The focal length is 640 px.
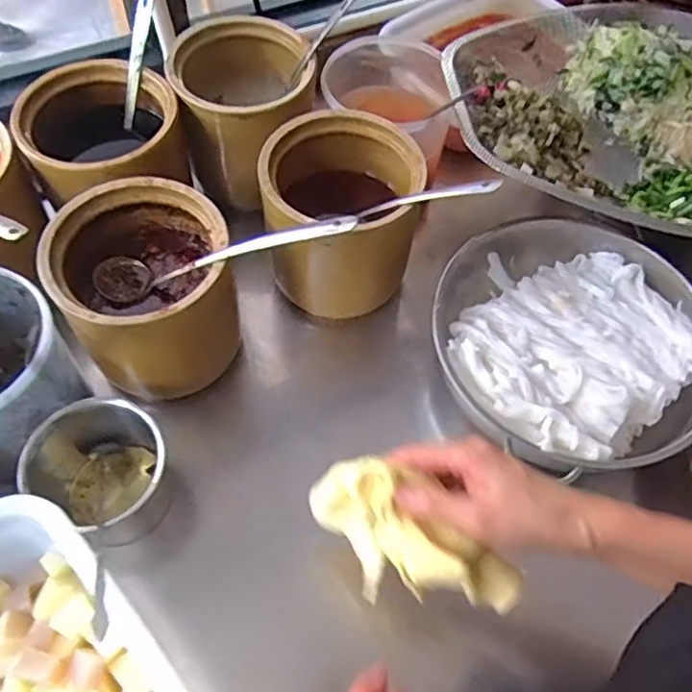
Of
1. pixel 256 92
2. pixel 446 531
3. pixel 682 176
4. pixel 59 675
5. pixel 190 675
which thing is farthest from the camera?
pixel 256 92

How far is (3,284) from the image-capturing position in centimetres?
56.7

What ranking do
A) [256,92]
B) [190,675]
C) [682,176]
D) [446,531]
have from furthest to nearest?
[256,92] > [682,176] > [190,675] > [446,531]

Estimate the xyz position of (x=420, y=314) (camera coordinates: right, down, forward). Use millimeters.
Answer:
(112, -47, 956)

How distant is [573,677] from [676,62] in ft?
2.400

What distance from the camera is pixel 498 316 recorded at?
0.651 metres

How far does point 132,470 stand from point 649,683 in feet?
1.598

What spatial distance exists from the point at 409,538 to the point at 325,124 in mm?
424

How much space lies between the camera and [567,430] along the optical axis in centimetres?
57.1

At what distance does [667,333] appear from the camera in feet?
2.135

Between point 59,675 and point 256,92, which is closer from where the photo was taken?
point 59,675

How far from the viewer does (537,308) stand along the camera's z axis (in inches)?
26.24

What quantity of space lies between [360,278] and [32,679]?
0.460 metres

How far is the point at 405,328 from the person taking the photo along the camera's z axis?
970mm

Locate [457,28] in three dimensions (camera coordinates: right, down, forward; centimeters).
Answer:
(16.4, -46.5, 93.1)

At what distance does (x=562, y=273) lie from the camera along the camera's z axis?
2.266 feet

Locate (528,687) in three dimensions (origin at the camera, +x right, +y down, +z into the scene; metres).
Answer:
(0.204, 0.383, 0.712)

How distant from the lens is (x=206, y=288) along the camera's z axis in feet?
1.801

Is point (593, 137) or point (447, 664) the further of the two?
point (593, 137)

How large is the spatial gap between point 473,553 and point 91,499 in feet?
1.250

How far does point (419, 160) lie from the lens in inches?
24.63

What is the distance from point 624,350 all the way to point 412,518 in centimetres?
33.3

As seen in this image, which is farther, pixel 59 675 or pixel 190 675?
pixel 190 675
